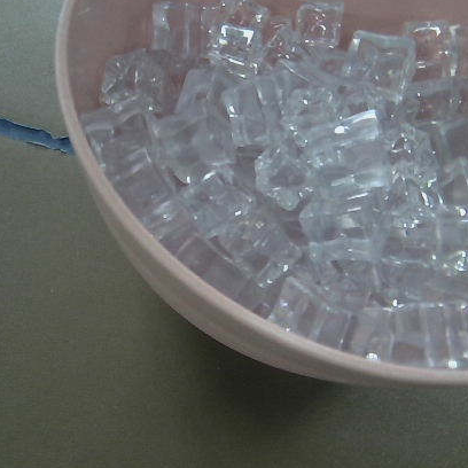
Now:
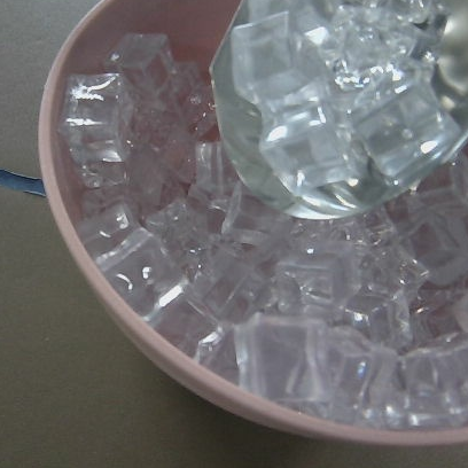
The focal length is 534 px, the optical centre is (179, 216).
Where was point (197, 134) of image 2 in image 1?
moved
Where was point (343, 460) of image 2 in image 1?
[356, 416]
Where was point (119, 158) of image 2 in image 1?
moved
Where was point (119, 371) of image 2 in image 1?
[127, 324]
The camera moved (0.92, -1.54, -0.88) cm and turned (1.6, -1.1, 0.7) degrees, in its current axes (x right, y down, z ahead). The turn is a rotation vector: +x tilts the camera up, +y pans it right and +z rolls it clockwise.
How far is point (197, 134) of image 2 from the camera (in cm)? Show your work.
Same point in image 1: it moved, so can't triangulate
Depth by eye ≈ 23.5 cm
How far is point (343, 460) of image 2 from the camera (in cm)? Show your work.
Same point in image 1: (356, 416)
Lens distortion: small
With the camera's turn undone = (356, 416) rotated by (-1.6, 1.1, -0.7) degrees = (372, 432)
Parallax in x = 372 - 343 = 29 px
Pixels from centre = 372 - 179 = 193 px
Depth = (focal length × move right - pixels from centre × move ahead) / parallax = (534 × 0.92 - 193 × (-0.88)) / 29 = (491.28 - (-169.84)) / 29 = 661.12 / 29 = 22.8 cm
